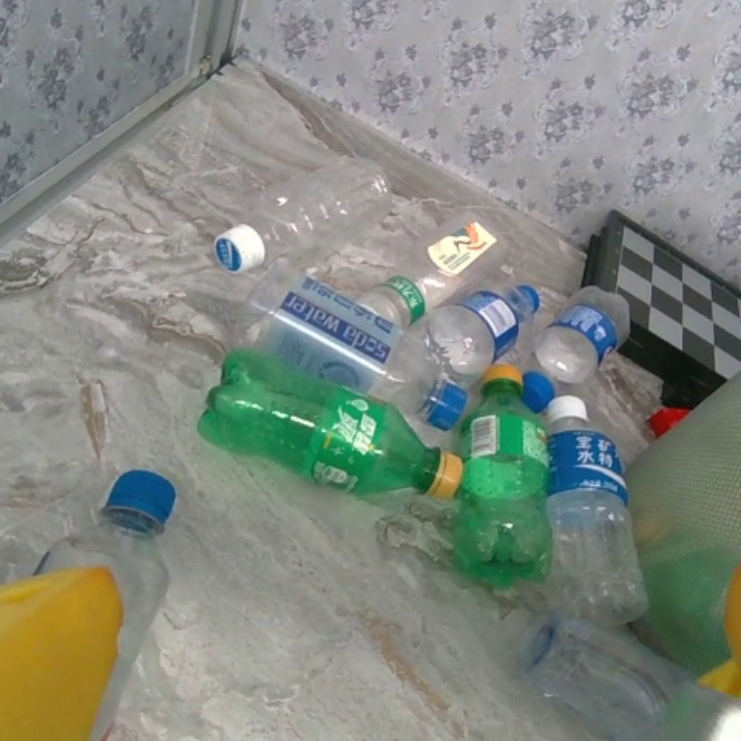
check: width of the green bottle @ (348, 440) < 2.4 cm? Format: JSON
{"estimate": false}

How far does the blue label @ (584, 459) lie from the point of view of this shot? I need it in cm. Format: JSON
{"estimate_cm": 41.2}

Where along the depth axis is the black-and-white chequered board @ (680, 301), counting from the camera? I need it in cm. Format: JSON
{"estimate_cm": 63.6}

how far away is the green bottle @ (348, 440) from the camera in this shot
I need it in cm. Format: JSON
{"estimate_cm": 34.6}

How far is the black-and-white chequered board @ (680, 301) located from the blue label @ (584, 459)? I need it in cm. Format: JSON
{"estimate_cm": 30.8}

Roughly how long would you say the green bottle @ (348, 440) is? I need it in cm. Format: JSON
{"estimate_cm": 15.9}

